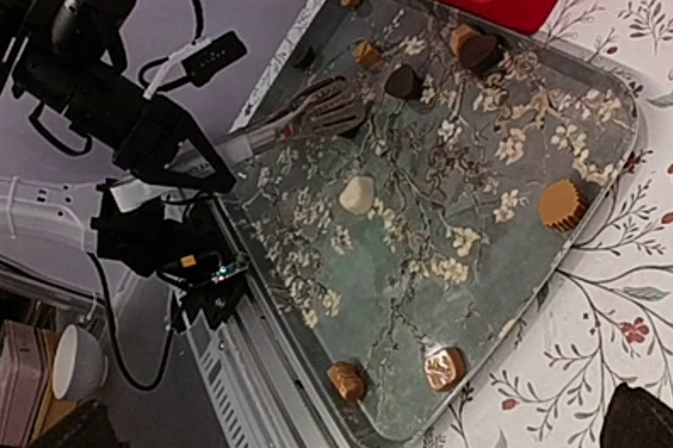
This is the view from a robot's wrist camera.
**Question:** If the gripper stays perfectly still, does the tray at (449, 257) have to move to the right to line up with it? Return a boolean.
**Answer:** False

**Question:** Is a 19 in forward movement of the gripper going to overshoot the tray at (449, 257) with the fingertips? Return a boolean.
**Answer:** True

